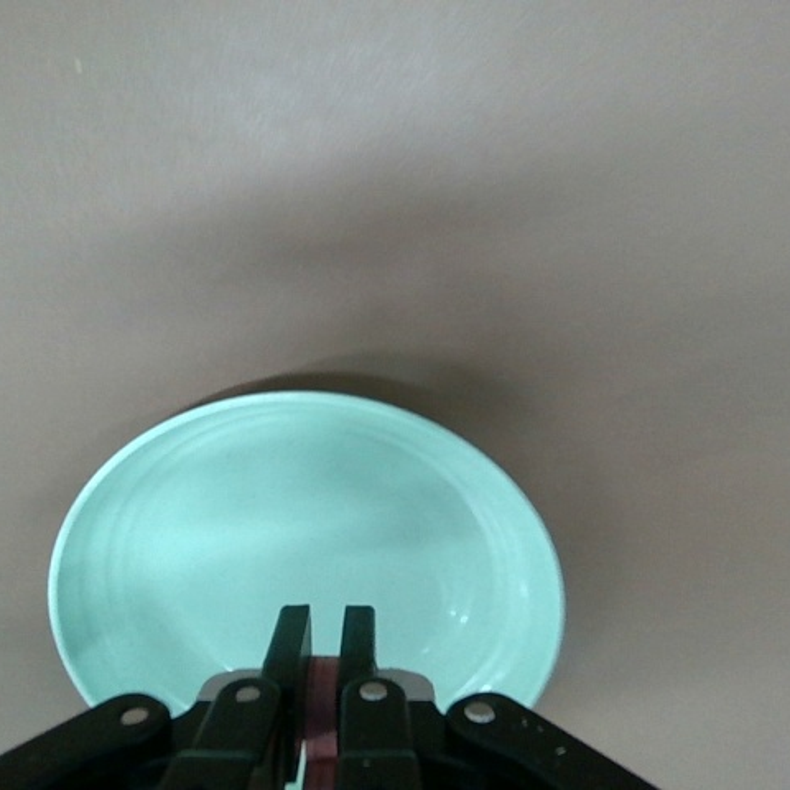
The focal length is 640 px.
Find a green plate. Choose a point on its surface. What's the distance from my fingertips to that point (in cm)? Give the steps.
Where the fingertips would meet: at (325, 643), depth: about 16.4 cm
Green plate: at (255, 502), depth: about 24.7 cm
Ahead = object depth - fingertip depth = 24.7 - 16.4 = 8.3 cm
Right of the fingertips: about -3.2 cm
Down from the fingertips: about -2.3 cm
Total distance = sqrt(ahead^2 + right^2 + down^2) = sqrt(8.3^2 + (-3.2)^2 + (-2.3)^2) = 9.2 cm
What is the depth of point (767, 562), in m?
0.27
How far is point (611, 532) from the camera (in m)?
0.26
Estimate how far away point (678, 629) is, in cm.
27.8
